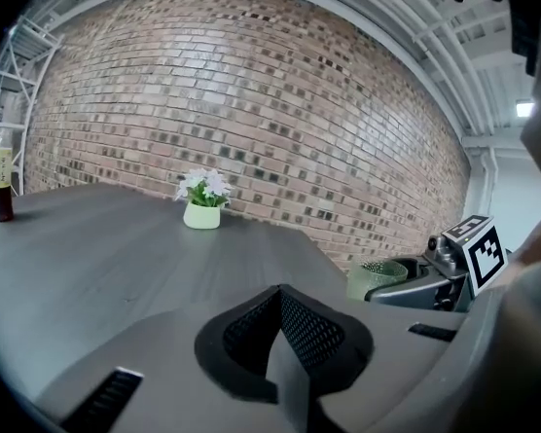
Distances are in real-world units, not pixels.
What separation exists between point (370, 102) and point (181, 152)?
3.756 ft

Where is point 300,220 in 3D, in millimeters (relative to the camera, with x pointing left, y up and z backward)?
(-164, -22, -800)

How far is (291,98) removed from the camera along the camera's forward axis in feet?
2.017

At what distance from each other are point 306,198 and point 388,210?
692 millimetres

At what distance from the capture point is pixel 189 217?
0.456m

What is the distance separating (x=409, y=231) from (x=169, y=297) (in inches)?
64.19

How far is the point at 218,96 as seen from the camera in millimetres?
567

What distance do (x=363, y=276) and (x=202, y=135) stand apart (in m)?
0.778

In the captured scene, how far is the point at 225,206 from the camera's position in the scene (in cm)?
72.0

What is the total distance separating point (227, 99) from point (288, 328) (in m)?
0.833

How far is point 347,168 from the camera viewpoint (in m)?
0.761

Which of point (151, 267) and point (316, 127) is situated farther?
point (316, 127)

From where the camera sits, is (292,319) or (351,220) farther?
(351,220)

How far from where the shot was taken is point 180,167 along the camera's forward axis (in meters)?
0.635

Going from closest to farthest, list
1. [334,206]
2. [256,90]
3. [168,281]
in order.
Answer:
[168,281] → [256,90] → [334,206]

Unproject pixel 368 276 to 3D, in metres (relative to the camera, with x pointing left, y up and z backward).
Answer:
(-0.110, -0.071, -0.141)

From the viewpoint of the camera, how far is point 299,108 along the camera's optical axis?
63.5 centimetres

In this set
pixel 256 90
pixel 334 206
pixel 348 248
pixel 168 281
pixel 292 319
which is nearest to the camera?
pixel 292 319

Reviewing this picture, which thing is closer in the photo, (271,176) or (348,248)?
(271,176)

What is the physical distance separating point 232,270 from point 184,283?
0.111 meters

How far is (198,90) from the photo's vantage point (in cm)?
54.2

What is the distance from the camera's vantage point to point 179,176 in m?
0.645

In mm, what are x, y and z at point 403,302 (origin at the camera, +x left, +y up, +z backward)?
(-133, -91, -105)
